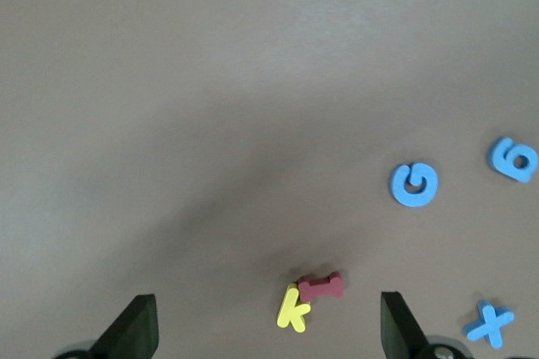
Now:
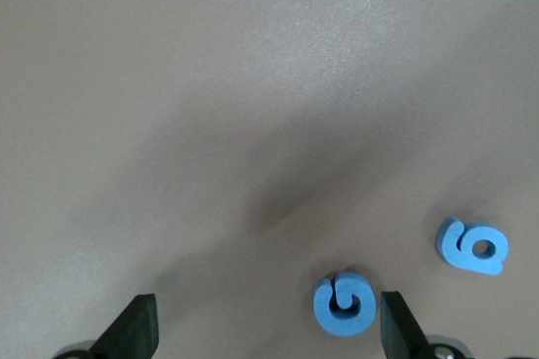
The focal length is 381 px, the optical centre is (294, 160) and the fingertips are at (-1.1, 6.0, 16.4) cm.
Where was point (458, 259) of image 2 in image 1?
[502, 165]
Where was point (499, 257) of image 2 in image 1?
[531, 170]
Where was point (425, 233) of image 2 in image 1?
[480, 145]
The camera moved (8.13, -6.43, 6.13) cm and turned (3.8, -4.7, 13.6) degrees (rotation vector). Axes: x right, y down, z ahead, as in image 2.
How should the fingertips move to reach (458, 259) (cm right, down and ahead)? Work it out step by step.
Match in image 1: (502, 165)
Lens distortion: small
Without the rotation = (502, 165) rotated by (-3.8, 4.7, -13.6) degrees = (542, 136)
Parallax in y = 136 - 259 = -123 px
Pixels from centre = 136 - 160 = -24 px
Depth = (focal length * move down - pixels from centre * move ahead) / parallax = (381 * (-6.43) - (-24) * 6.13) / (-123) = (-2449.83 - (-147.12)) / (-123) = -2302.71 / (-123) = 18.7 cm
Right of the camera = (x - centre x) * depth / focal length = (458 - 294) * 18.7 / 381 = 8.0 cm
Down from the camera = (y - centre y) * depth / focal length = (259 - 160) * 18.7 / 381 = 4.9 cm
Offset = (right, down, depth) - fingertips = (8.0, 4.9, 18.7) - (-1.1, 6.0, 16.4) = (9.1, -1.1, 2.3) cm
If I closed now, would that point be between the fingertips? no
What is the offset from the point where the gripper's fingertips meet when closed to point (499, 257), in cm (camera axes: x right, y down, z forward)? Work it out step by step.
Match in image 1: (531, 170)
Lens distortion: small
Without the rotation = (531, 170) rotated by (-3.8, 4.7, -13.6) degrees = (575, 133)
Parallax in y = 133 - 257 = -124 px
Pixels from centre = 133 - 160 = -27 px
Depth = (focal length * move down - pixels from centre * move ahead) / parallax = (381 * (-6.43) - (-27) * 6.13) / (-124) = (-2449.83 - (-165.51)) / (-124) = -2284.32 / (-124) = 18.4 cm
Right of the camera = (x - centre x) * depth / focal length = (499 - 294) * 18.4 / 381 = 9.9 cm
Down from the camera = (y - centre y) * depth / focal length = (257 - 160) * 18.4 / 381 = 4.7 cm
Offset = (right, down, depth) - fingertips = (9.9, 4.7, 18.4) - (-1.1, 6.0, 16.4) = (11.0, -1.3, 2.0) cm
If I closed now, would that point be between the fingertips? no
